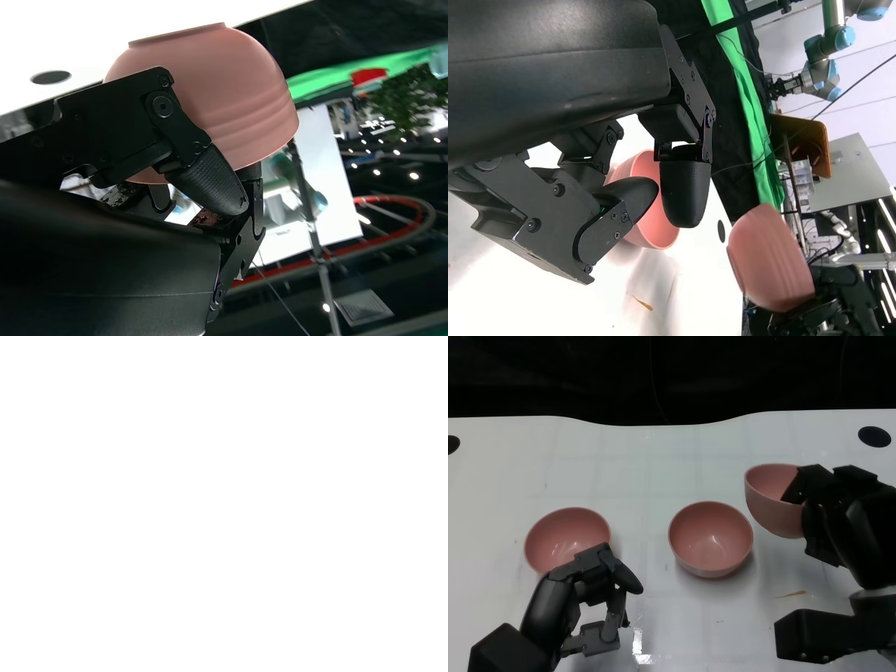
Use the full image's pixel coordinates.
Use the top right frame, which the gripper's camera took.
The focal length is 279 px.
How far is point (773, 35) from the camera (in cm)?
239.3
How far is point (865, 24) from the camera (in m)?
1.919
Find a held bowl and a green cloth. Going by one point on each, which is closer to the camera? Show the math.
Held bowl: at (766, 259), depth ≈ 26.8 cm
Green cloth: at (742, 83), depth ≈ 98.0 cm
Compare the depths: 26.8 < 98.0
Closer: held bowl
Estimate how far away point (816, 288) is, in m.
0.252
